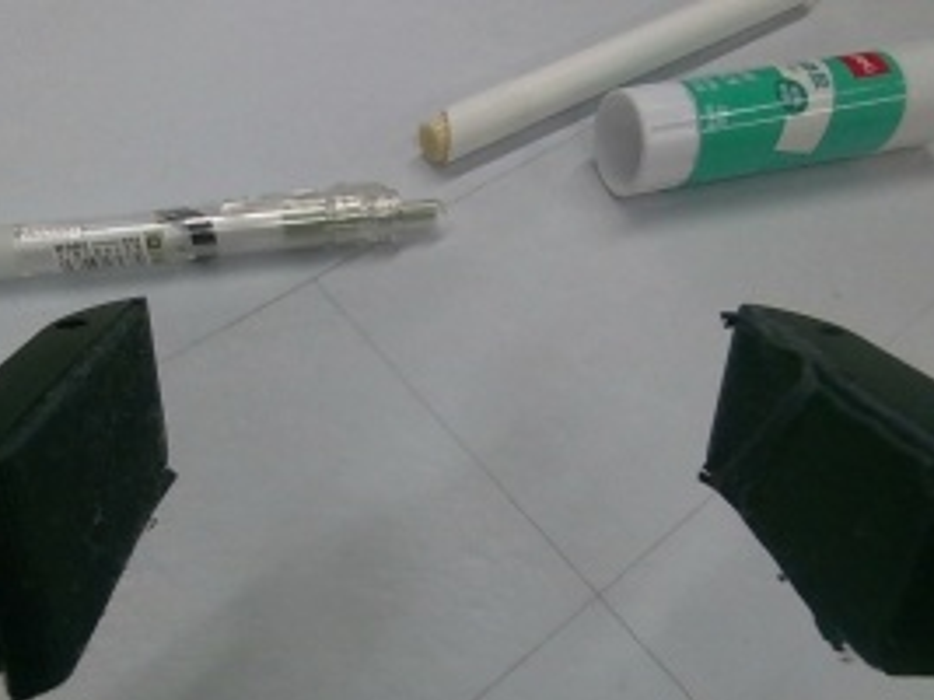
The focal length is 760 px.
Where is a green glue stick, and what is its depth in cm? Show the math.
Position in the image: (718, 127)
Opposite edges: (784, 69), (800, 165)
Size in the image = √((800 − 784)² + (165 − 69)²) = 97 px
True size ≈ 2.3 cm
Depth = focal length × true size ÷ size in the image = 760 × 2.3 ÷ 97 = 18.0 cm
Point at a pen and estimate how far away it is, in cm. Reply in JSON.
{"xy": [348, 215], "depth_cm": 17.6}
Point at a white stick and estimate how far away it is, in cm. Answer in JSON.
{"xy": [526, 99], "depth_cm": 19.5}
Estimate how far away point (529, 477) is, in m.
0.153
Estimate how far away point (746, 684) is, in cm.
13.4
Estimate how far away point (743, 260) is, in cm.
18.4
